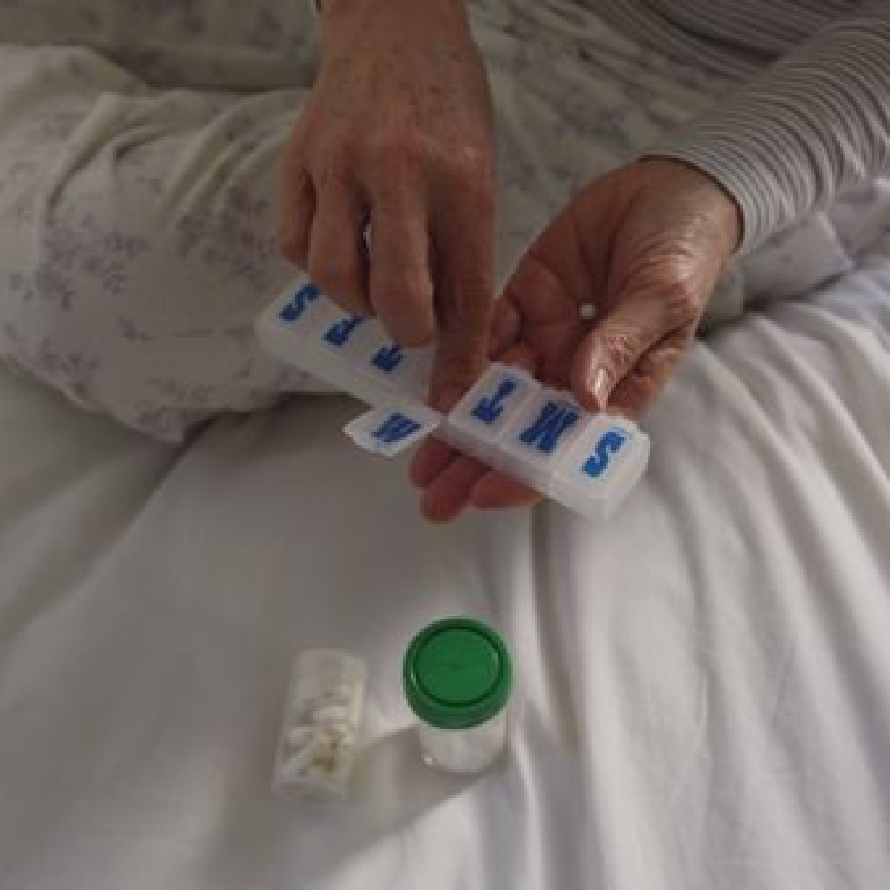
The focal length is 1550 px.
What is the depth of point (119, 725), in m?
0.574
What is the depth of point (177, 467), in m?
0.665
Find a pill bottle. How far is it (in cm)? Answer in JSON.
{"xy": [459, 693], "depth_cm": 53.7}
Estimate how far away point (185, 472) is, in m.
0.658
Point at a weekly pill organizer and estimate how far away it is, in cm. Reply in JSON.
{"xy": [475, 419], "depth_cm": 57.2}
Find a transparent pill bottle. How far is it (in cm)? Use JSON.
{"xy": [319, 728], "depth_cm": 55.9}
